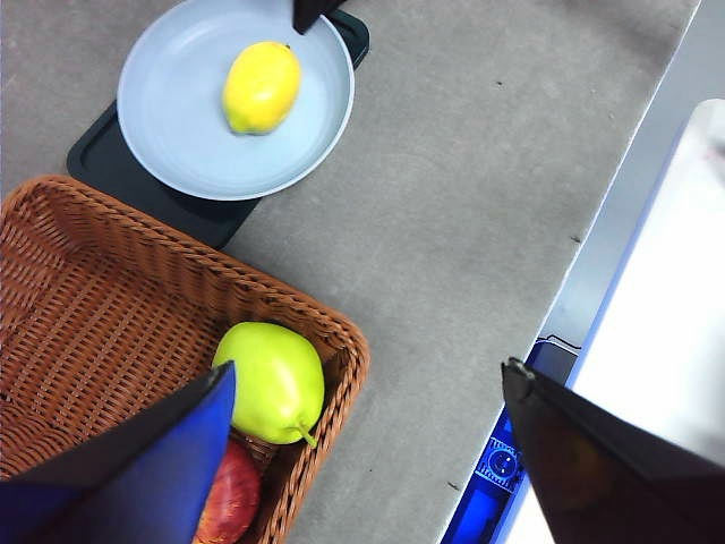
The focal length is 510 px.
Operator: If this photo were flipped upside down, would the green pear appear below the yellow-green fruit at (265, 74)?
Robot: no
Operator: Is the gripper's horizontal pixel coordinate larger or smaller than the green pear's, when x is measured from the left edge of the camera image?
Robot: larger
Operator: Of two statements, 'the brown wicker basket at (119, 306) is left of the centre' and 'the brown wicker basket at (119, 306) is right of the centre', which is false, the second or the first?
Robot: the second
